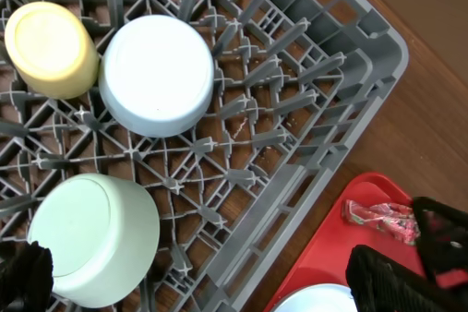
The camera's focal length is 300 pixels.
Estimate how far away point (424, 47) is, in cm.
44.1
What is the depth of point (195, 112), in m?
0.282
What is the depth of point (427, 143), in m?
0.438
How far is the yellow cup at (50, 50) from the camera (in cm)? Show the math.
Physical size ≈ 5.8 cm
Edges: (17, 70), (86, 30)
Size in the image = sqrt((86 - 17)^2 + (70 - 30)^2) = 80 px
Distance from the camera = focal length * physical size / size in the image = 300 * 5.8 / 80 = 21.8 cm
